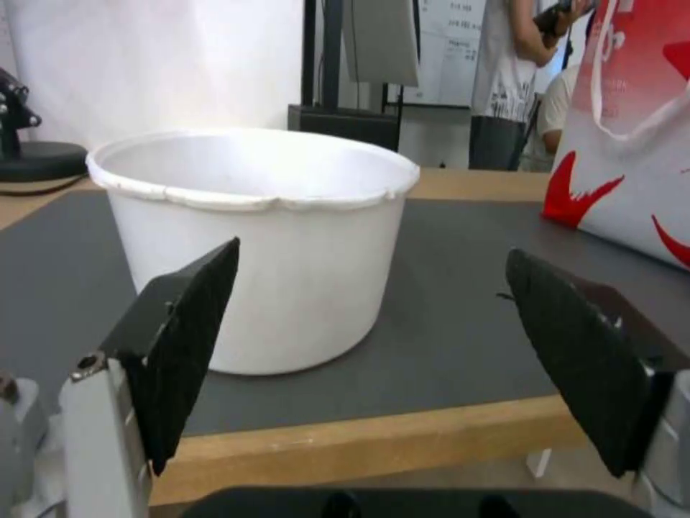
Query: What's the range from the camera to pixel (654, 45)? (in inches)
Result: 15
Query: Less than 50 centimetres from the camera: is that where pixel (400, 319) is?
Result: yes
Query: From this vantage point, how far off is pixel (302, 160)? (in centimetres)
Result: 37
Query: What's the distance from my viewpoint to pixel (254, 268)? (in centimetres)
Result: 19
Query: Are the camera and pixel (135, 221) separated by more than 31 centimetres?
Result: no
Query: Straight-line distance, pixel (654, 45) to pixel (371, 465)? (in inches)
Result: 18
